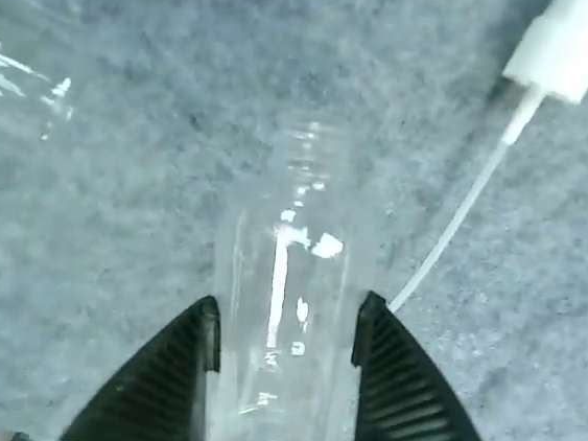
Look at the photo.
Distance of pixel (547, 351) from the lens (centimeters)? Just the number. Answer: 18.7
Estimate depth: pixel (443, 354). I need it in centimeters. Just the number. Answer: 19.1
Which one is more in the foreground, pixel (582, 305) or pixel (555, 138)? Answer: pixel (555, 138)
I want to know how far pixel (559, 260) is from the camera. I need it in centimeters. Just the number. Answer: 17.2
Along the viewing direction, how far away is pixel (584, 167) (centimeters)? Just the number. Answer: 15.8
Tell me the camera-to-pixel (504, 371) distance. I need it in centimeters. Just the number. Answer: 19.2
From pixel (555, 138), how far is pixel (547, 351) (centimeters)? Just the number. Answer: 8.7
